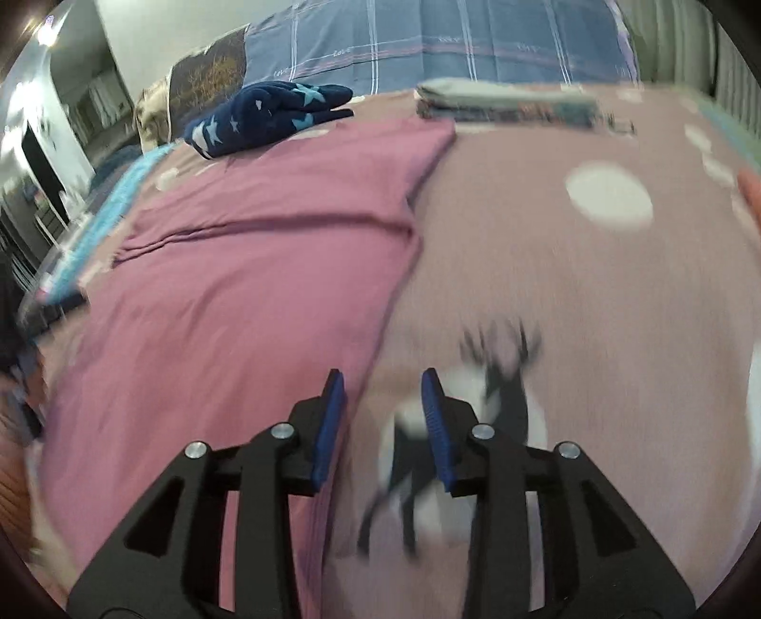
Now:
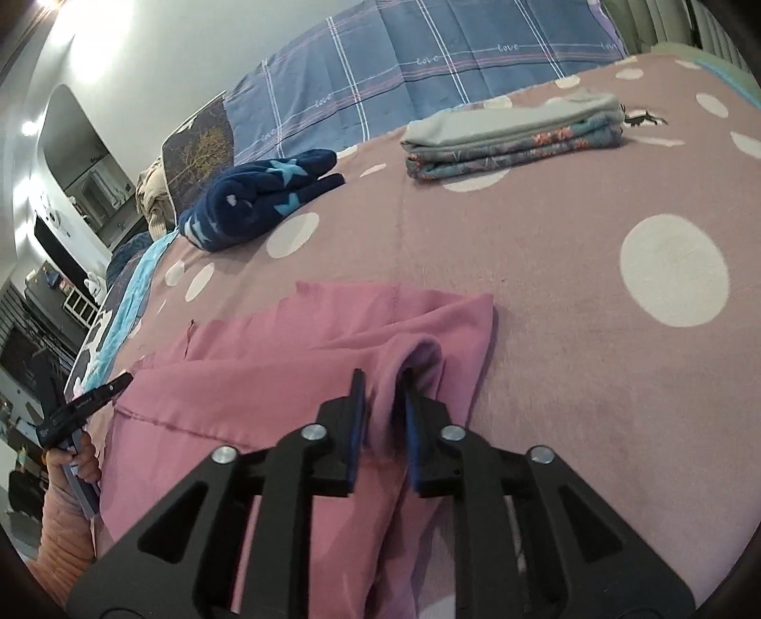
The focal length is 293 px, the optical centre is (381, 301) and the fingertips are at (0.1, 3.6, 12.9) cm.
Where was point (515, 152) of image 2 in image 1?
[504, 115]
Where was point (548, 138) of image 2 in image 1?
[533, 111]
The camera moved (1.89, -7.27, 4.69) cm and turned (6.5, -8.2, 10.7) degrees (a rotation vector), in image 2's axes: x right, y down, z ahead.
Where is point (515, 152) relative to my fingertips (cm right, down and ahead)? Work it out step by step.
Same point in image 1: (504, 115)
Lens distortion: too large to triangulate
Depth: about 20.4 cm
Right of the camera: about 11.2 cm
Down from the camera: about -12.5 cm
From the fingertips = (right, down, depth) - fingertips = (11.2, -12.5, 20.4) - (0.1, 3.6, 12.9) = (11.1, -16.1, 7.5) cm
Between the fingers? no
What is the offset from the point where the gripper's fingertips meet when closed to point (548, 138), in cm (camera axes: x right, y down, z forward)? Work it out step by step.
Same point in image 1: (533, 111)
Lens distortion: too large to triangulate
Depth: about 18.6 cm
Right of the camera: about 13.8 cm
Down from the camera: about -13.5 cm
From the fingertips = (right, down, depth) - fingertips = (13.8, -13.5, 18.6) - (0.1, 3.6, 12.9) = (13.7, -17.1, 5.7) cm
Between the fingers? no
